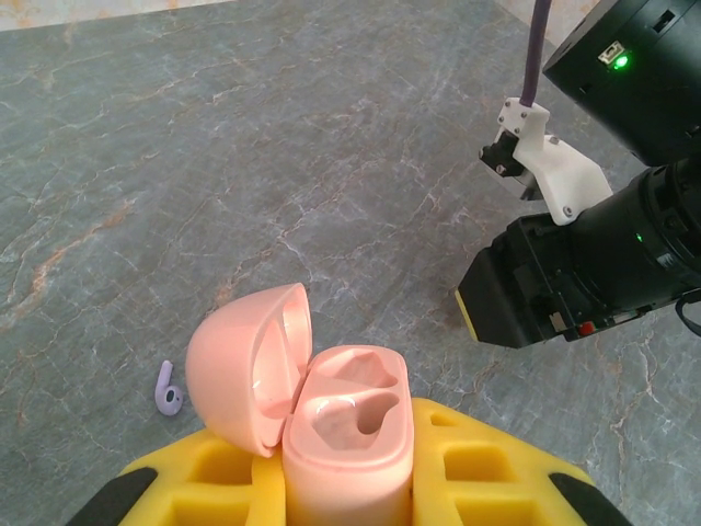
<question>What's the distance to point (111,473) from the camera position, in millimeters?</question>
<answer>The depth is 221 mm.</answer>
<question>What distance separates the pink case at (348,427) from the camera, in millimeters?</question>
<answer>Looks like 72 mm.</answer>
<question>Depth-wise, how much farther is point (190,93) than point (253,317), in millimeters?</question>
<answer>Point (190,93) is 323 mm farther back.</answer>
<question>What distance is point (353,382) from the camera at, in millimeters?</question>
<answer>Looks like 79 mm.</answer>
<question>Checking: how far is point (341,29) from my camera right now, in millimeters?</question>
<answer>506 mm.</answer>
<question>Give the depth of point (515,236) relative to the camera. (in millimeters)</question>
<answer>Approximately 223 mm.</answer>
